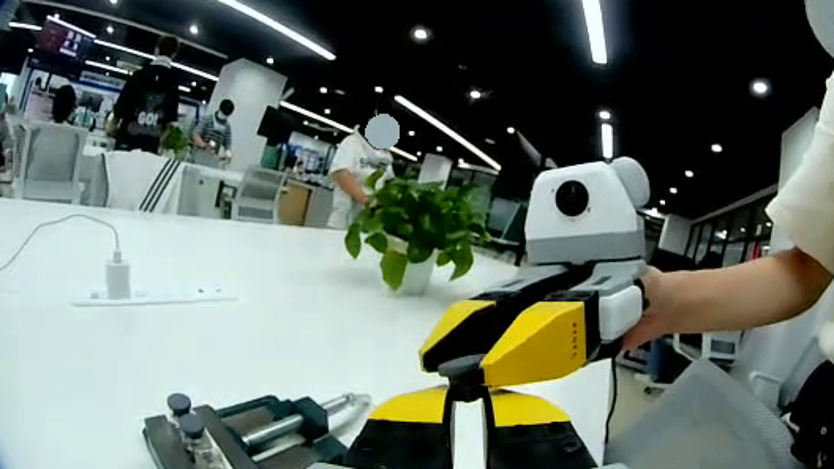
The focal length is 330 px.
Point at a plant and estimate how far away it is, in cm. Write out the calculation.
Location: (435, 218)
Edges: (352, 224), (470, 244)
Apparent size = √((470 − 352)² + (244 − 224)²) = 120 px
True size ≈ 28.2 cm
Distance from the camera = focal length × true size / apparent size = 330 × 28.2 / 120 = 77.5 cm
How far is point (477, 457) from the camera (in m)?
0.285
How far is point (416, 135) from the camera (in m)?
5.395
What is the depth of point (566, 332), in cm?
11.2
